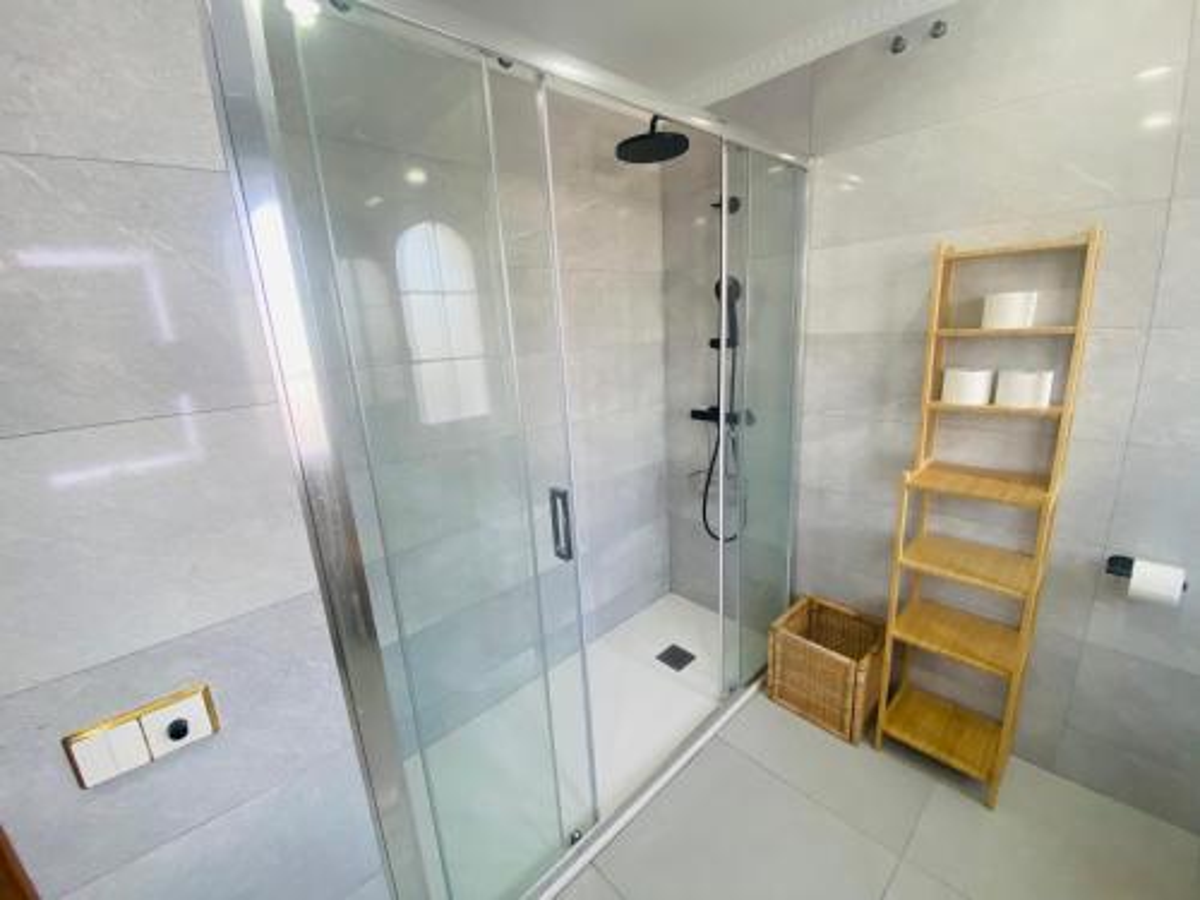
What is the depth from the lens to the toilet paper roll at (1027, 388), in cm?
140.3
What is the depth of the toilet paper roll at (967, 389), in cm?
149.0
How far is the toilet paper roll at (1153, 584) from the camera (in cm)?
133.9
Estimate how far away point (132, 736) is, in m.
0.679
